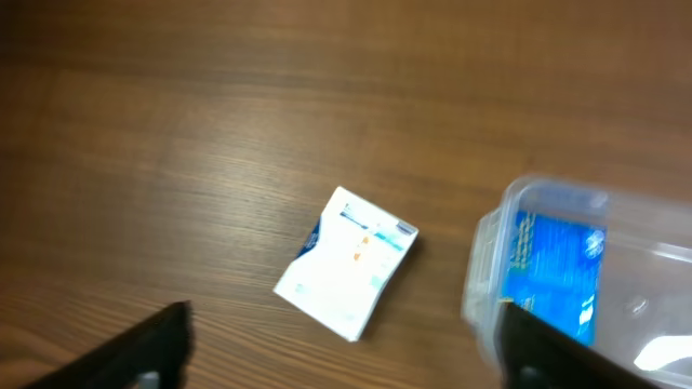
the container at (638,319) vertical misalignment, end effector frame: 16.7 centimetres down.
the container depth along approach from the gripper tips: 16.3 centimetres.
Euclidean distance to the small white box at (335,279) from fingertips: 20.3 centimetres.
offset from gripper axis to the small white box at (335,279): 1.0 centimetres left, then 12.1 centimetres down.
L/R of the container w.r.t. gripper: Right.
